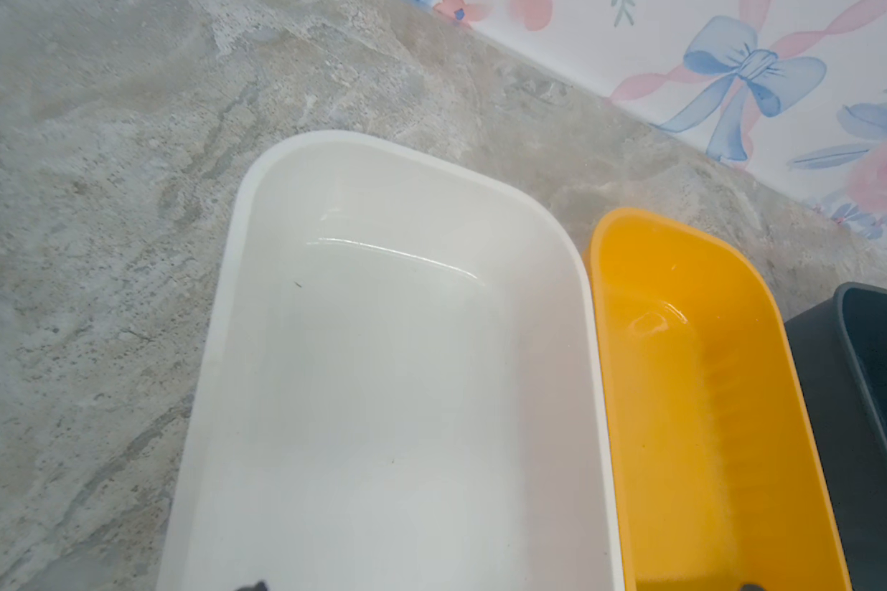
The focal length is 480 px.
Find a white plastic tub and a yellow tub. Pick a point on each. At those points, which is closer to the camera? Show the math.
White plastic tub: at (397, 460), depth: about 23.6 cm
Yellow tub: at (723, 505), depth: about 32.8 cm
Depths: 23.6 < 32.8
Closer: white plastic tub
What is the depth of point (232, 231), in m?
0.172
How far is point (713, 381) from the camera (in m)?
0.354
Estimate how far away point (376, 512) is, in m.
0.224
